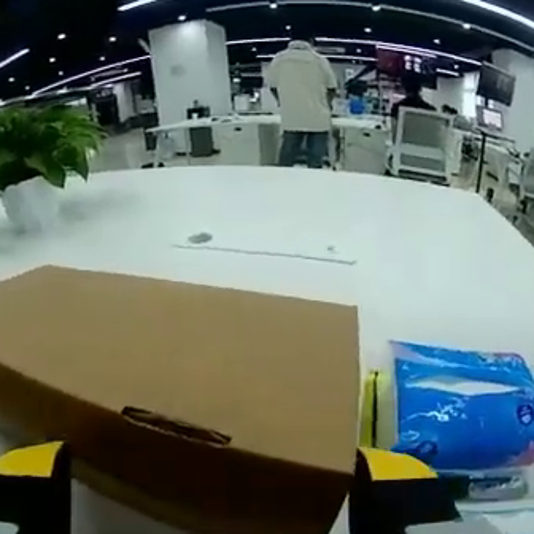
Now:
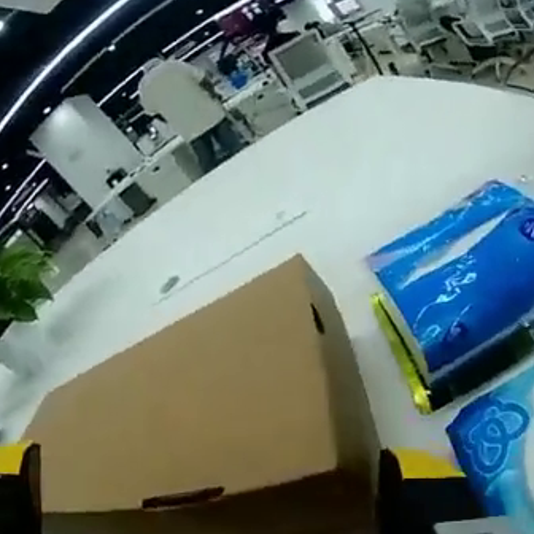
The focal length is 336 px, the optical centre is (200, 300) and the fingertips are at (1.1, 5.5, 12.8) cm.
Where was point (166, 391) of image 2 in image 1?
[183, 341]
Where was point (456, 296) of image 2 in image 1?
[443, 421]
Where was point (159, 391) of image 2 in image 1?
[176, 337]
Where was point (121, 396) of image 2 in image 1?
[131, 316]
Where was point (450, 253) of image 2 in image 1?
[458, 386]
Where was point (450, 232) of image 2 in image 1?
[467, 371]
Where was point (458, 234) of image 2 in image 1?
[472, 377]
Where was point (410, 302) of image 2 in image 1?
[409, 402]
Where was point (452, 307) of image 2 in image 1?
[435, 427]
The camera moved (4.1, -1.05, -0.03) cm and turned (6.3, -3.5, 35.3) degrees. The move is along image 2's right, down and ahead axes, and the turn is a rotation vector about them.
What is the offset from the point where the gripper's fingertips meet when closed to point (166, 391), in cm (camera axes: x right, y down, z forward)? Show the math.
Match in image 1: (183, 341)
Lens distortion: small
Without the rotation = (183, 341) rotated by (-6.3, 3.5, -35.3) degrees = (241, 373)
Parallax in x = 241 - 166 = 75 px
Pixels from centre = 241 - 200 = 41 px
Depth = (focal length * move right - pixels from centre * move ahead) / parallax = (336 * 4.1 - 41 * (-0.03)) / 75 = (1377.6 - (-1.23)) / 75 = 1378.83 / 75 = 18.4 cm
Right of the camera ≈ -2.0 cm
Down from the camera ≈ 5.2 cm
Offset = (right, down, depth) - fingertips = (-2.0, 5.2, 18.4) - (1.1, 5.5, 12.8) = (-3.1, -0.3, 5.6) cm
If I closed now, would that point be between the fingertips? no
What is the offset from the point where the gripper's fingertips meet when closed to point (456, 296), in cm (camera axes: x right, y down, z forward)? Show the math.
Match in image 1: (443, 421)
Lens distortion: too large to triangulate
Depth by eye ≈ 14.5 cm
Right of the camera ≈ 14.1 cm
Down from the camera ≈ -0.2 cm
Offset = (right, down, depth) - fingertips = (14.1, -0.2, 14.5) - (1.1, 5.5, 12.8) = (13.0, -5.7, 1.7) cm
If I closed now, would that point be between the fingertips? no
